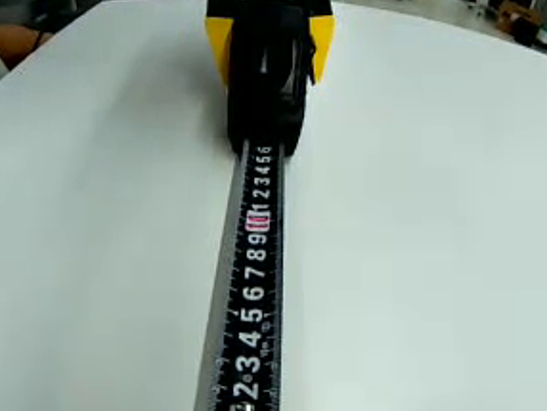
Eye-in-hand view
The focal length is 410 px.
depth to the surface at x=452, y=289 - 181 mm.
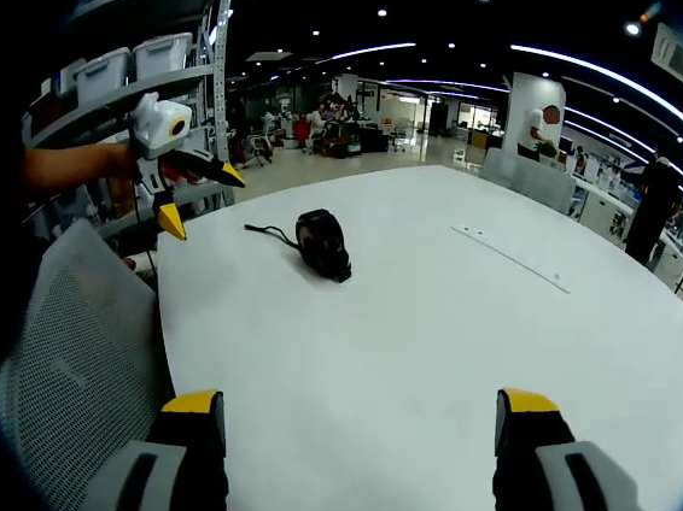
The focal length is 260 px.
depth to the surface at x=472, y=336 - 272 mm.
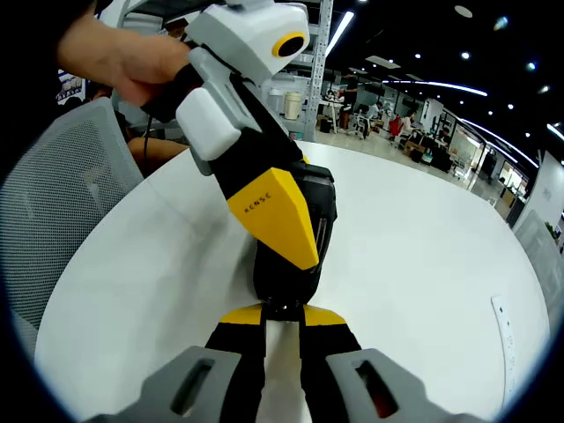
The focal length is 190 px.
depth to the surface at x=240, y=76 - 105 mm.
